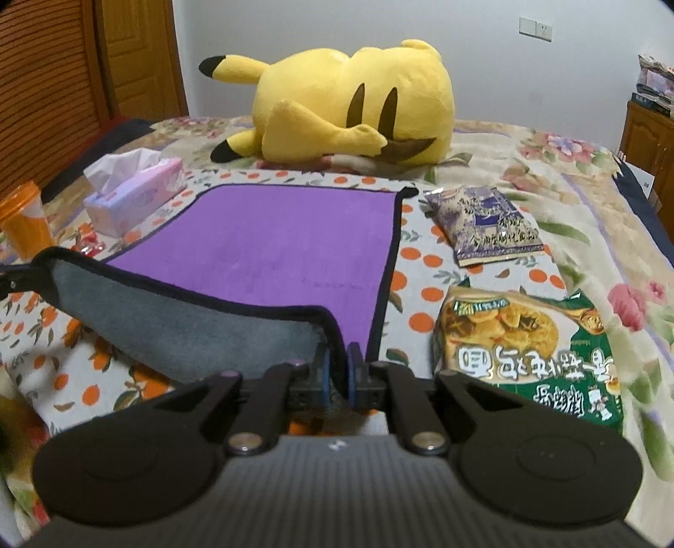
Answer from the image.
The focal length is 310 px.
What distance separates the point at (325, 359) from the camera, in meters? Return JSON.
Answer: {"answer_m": 0.113}
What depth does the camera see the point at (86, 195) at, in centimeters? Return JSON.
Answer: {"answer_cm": 50.3}
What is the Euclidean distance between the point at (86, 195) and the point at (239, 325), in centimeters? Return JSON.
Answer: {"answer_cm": 63.2}
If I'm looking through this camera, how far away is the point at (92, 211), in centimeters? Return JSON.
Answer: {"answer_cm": 35.5}
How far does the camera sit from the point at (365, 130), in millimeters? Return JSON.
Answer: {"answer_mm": 450}
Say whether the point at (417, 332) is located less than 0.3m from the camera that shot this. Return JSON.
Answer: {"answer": true}
